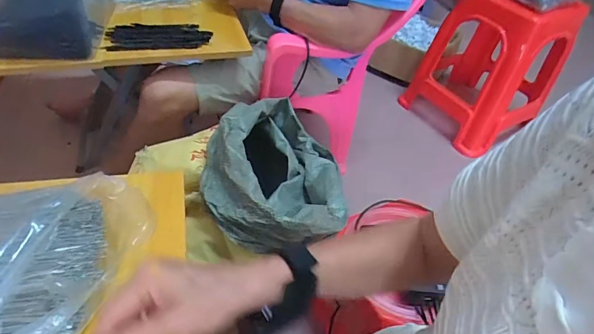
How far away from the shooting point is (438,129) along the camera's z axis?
1.539 m

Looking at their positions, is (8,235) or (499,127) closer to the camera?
(8,235)

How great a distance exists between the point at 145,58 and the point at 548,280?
0.712 metres

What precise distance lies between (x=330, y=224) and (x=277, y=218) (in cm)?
11.9

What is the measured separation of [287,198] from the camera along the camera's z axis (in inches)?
31.28

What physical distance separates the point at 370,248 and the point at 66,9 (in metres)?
0.602

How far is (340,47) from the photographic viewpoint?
2.846 ft

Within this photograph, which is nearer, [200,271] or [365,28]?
[200,271]

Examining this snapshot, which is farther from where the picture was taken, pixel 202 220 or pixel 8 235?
pixel 202 220

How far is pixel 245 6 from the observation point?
853 mm

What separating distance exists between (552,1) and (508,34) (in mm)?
148

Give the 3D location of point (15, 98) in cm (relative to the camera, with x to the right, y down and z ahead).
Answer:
(-85.6, -20.6, 114.9)

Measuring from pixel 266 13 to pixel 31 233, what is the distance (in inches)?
25.80

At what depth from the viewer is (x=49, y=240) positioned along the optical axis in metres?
0.415

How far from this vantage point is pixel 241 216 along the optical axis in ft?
1.951

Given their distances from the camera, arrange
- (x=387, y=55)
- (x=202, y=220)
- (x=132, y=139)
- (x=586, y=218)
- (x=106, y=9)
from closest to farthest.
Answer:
(x=586, y=218), (x=202, y=220), (x=106, y=9), (x=132, y=139), (x=387, y=55)

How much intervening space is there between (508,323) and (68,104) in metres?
1.337

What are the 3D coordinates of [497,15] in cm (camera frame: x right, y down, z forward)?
(54.8, -41.7, 112.8)

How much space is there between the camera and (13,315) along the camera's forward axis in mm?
363

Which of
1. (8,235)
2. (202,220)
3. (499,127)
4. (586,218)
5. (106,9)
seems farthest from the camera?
(499,127)

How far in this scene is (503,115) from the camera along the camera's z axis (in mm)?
1317

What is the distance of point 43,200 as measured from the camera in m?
0.457

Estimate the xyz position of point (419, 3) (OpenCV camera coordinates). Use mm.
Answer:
(278, -373, 926)
